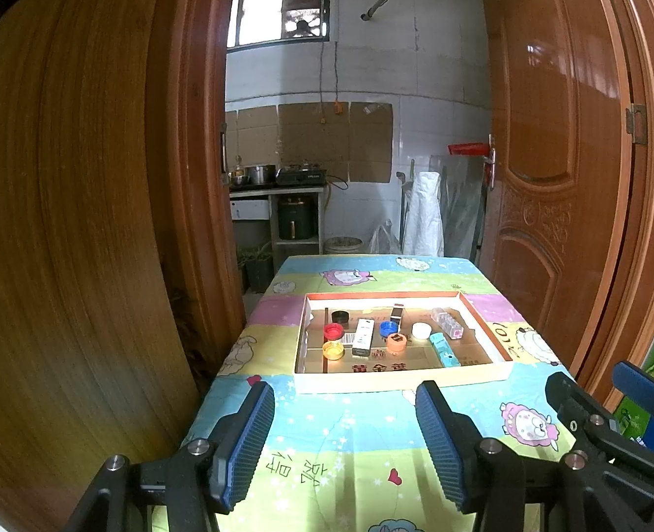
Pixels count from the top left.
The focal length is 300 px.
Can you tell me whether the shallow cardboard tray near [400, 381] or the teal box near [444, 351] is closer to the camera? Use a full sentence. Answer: Between the shallow cardboard tray near [400, 381] and the teal box near [444, 351], the lens is nearest to the shallow cardboard tray.
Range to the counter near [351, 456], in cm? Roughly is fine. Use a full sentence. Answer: Relative to the camera, the counter near [351, 456] sits at a depth of 26 cm.
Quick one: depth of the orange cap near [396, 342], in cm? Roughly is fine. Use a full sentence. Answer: From the lens, the orange cap near [396, 342] is about 42 cm away.
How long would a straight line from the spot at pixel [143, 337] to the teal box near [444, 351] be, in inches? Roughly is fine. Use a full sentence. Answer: Measured point to point, the spot at pixel [143, 337] and the teal box near [444, 351] are 15 in apart.
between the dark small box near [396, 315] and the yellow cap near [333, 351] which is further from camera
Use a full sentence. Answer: Of the dark small box near [396, 315] and the yellow cap near [333, 351], the more distant from the viewpoint is the dark small box.
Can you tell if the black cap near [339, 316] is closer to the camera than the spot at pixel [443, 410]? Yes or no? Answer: No.
